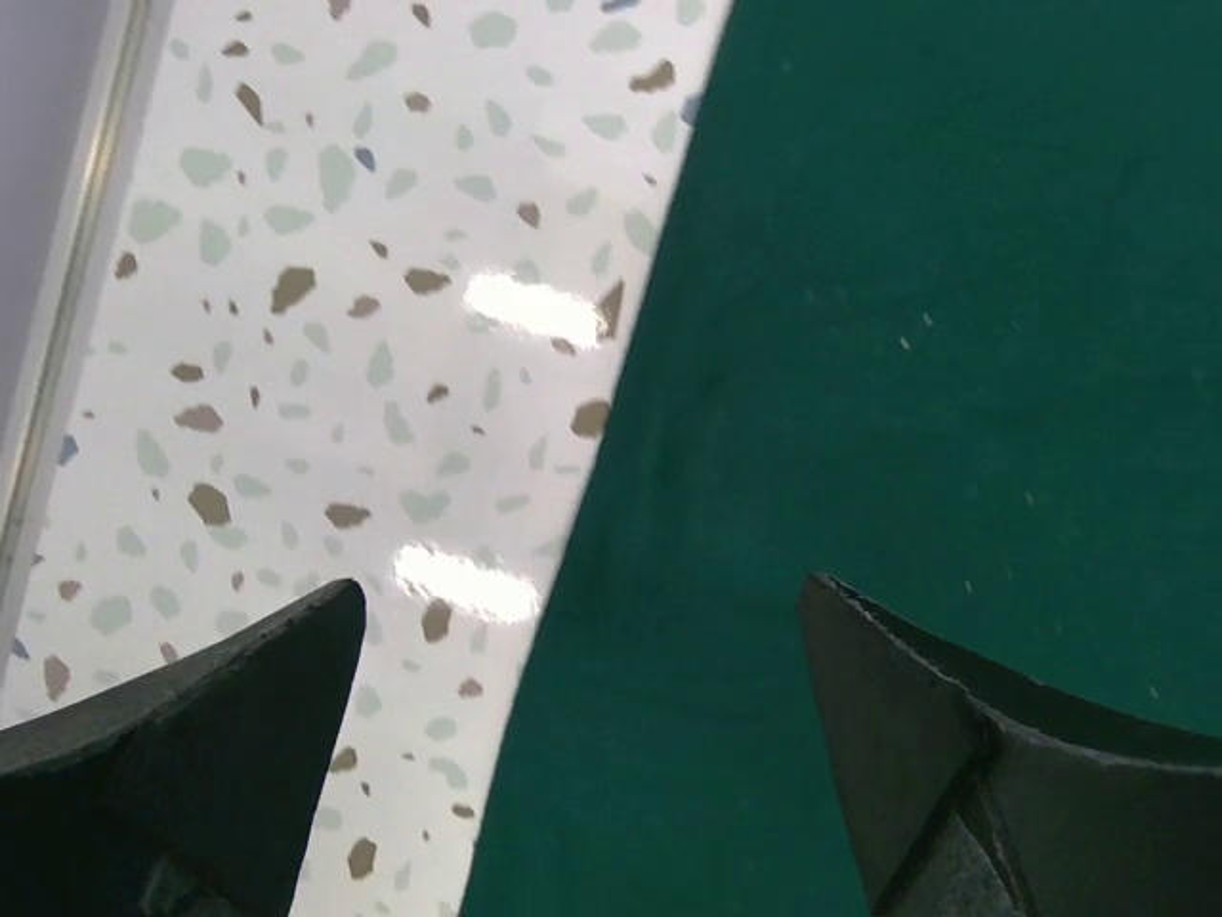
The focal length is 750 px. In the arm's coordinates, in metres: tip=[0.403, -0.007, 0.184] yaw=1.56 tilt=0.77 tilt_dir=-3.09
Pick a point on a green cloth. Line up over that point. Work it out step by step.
Green cloth: at (923, 373)
Where the gripper would land: (622, 493)
Offset right in the image: about 0.124 m
Offset up in the image: about 0.051 m
Image right, in the arm's axes = (cos(yaw), sin(yaw)) = (cos(1.56), sin(1.56)) = (0.011, 1.000)
Image up, in the arm's axes = (-sin(yaw), cos(yaw)) = (-1.000, 0.011)
Move = offset right * image right + offset up * image up = 0.124 * (0.011, 1.000) + 0.051 * (-1.000, 0.011) = (-0.050, 0.125) m
Target = tip + move = (0.403, -0.007) + (-0.050, 0.125) = (0.353, 0.118) m
Distance to move = sqrt((-0.050)^2 + 0.125^2) = 0.135 m
Lined up to begin with (within 0.02 m)? 0.135 >= 0.02, so no
